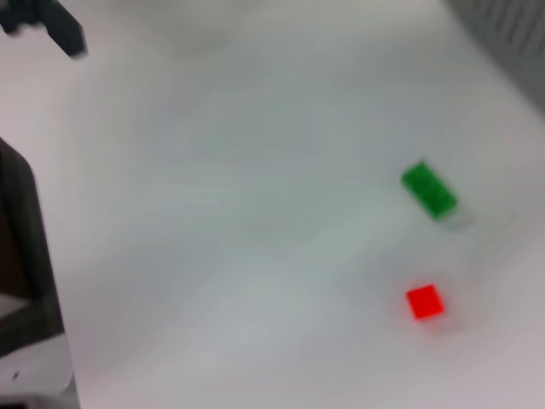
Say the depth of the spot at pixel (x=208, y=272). 31.7 cm
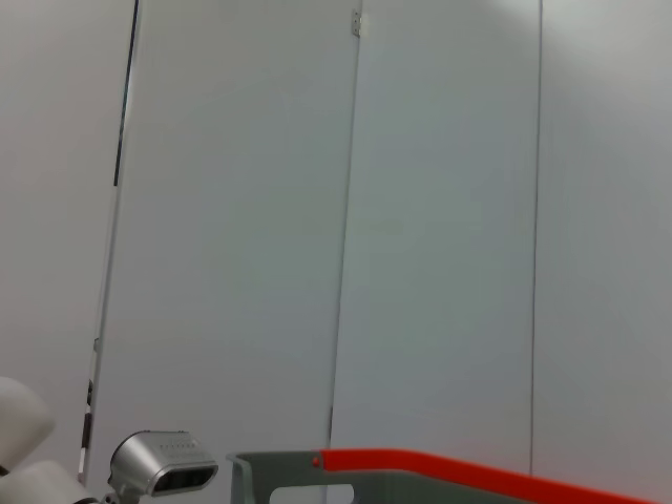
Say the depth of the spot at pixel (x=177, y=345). 87.9 cm
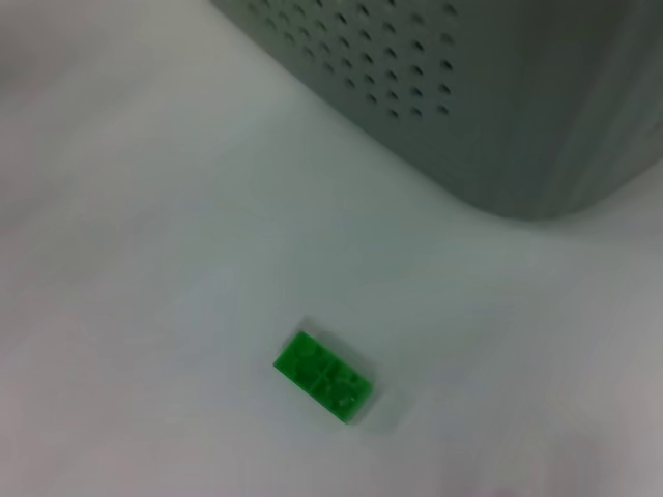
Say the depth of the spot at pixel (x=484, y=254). 24.0 cm
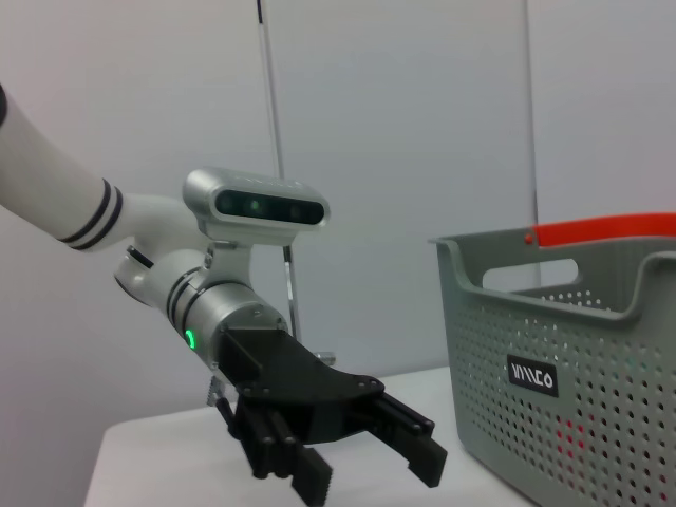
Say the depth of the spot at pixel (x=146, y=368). 79.0 cm
